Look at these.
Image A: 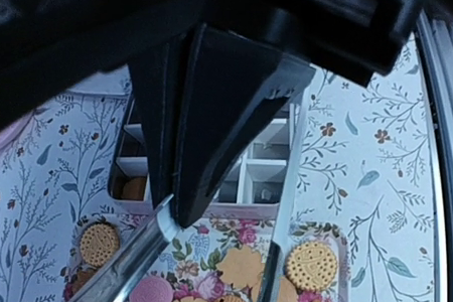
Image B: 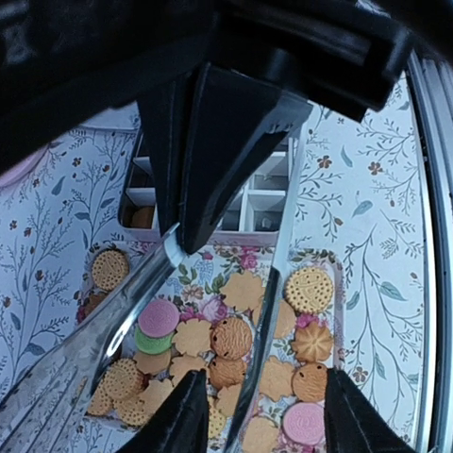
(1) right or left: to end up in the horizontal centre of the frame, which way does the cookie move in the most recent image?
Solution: Left
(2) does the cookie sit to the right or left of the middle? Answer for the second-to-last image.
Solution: Right
